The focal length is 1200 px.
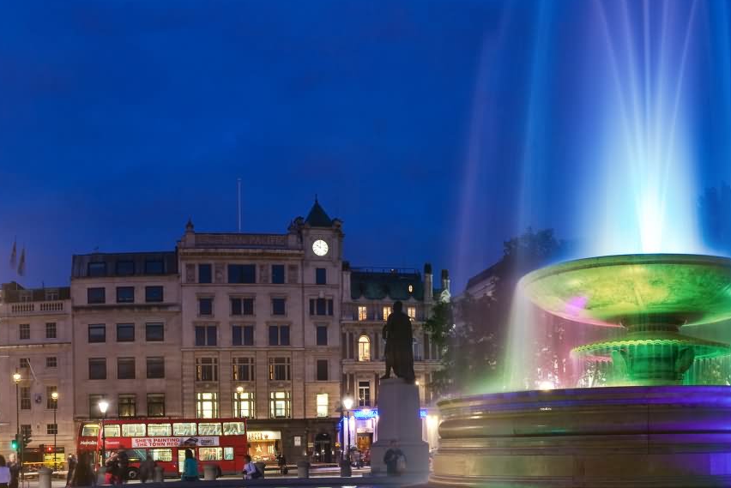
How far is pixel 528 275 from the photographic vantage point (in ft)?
58.9

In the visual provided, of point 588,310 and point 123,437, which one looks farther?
point 123,437

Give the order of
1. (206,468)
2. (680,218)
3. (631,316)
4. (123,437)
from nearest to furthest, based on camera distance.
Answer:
(631,316) < (680,218) < (206,468) < (123,437)

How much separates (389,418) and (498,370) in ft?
55.4

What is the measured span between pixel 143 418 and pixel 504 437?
38410mm

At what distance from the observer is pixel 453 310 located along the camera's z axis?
183ft

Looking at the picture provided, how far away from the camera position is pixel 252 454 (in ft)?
252

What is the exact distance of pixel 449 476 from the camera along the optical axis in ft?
48.9

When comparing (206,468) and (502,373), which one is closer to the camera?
(206,468)

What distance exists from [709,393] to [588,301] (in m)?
4.33

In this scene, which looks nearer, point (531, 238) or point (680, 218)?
point (680, 218)

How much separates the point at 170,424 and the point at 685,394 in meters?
40.2

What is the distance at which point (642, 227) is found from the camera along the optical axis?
22607mm

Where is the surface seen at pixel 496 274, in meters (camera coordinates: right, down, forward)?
(5.98, 1.42, 55.95)

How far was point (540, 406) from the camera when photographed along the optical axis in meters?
13.4

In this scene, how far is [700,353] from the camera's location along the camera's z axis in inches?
716

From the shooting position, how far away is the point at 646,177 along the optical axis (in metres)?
23.4

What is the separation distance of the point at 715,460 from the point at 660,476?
25.5 inches

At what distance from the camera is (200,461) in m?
51.0

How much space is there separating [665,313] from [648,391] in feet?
15.5

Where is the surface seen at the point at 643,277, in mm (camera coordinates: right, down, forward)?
(3676, 445, 16339)

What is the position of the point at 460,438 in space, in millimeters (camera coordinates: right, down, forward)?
(1133, 2351, 14632)

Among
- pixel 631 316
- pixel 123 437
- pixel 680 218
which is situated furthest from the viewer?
pixel 123 437
